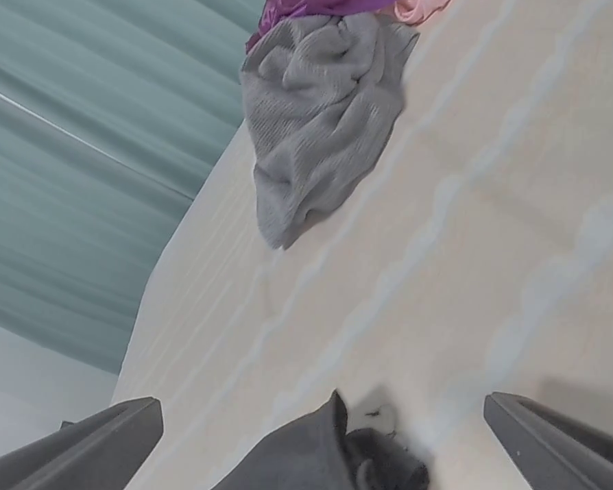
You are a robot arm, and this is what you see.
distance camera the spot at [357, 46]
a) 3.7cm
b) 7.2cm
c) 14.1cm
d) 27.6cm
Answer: d
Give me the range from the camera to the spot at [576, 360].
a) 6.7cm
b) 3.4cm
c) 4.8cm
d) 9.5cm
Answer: d
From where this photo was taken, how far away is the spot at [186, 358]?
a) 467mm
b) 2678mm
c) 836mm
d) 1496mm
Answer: a
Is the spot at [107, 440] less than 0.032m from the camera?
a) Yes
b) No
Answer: b
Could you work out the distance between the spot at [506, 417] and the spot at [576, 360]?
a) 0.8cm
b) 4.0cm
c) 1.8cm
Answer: b
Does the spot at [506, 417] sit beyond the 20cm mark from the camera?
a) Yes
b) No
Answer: b
